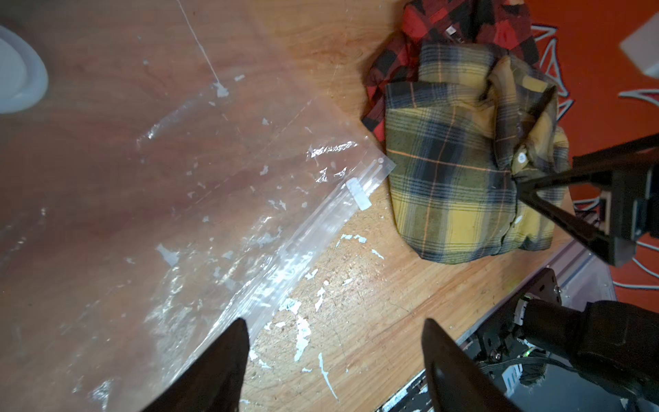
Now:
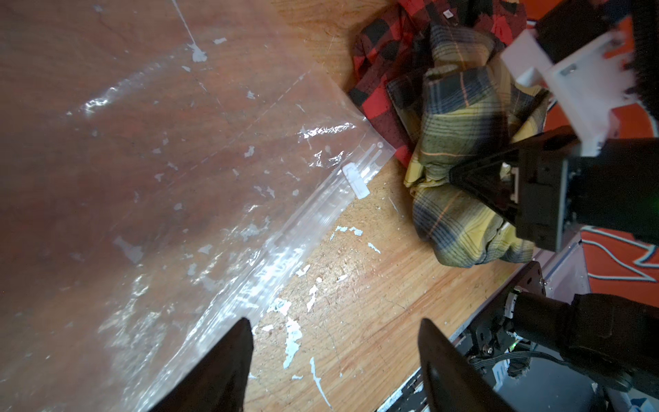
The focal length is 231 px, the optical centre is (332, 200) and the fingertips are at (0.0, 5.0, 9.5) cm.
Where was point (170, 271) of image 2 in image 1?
[199, 273]
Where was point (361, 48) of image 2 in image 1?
[373, 80]
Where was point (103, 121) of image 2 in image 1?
[148, 151]
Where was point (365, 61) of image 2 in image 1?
[377, 90]
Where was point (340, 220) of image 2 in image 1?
[345, 229]
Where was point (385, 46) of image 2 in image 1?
[394, 74]
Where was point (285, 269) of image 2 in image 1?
[294, 273]
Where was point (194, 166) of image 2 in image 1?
[218, 184]
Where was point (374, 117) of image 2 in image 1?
[384, 140]
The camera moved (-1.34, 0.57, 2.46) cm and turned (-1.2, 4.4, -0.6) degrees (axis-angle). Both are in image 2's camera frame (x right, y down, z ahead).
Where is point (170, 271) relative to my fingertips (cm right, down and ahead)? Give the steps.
In image 1: (199, 273)
Lens distortion: small
With the camera's turn undone = (199, 273) rotated by (1.2, -4.4, 0.6) degrees = (174, 270)
Shift in x = 174 − 170 = 4 px, too small to triangulate
Depth ≈ 16.3 cm
Right of the camera ≈ -11.4 cm
Down from the camera ≈ 4.7 cm
From the fingertips = (right, down, depth) − fingertips = (-11.4, 4.7, 16.3) − (0.0, 5.0, 9.5) = (-11.4, -0.3, 6.8) cm
Between the fingers? no
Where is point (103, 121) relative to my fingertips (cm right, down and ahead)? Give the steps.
In image 1: (148, 151)
Lens distortion: small
With the camera's turn undone = (148, 151) rotated by (1.2, -4.4, 0.6) degrees = (117, 140)
Shift in y = 140 − 121 = 19 px
Pixels from centre = 140 − 200 = -60 px
Depth = (focal length × move down − pixels from centre × move ahead) / shift = (231 × 0.57 − (-60) × 2.46) / 19 = (131.67 − (-147.6)) / 19 = 279.27 / 19 = 14.7 cm
Right of the camera ≈ -14.6 cm
Down from the camera ≈ -4.7 cm
From the fingertips = (right, down, depth) − fingertips = (-14.6, -4.7, 14.7) − (0.0, 5.0, 9.5) = (-14.6, -9.7, 5.2) cm
Between the fingers? no
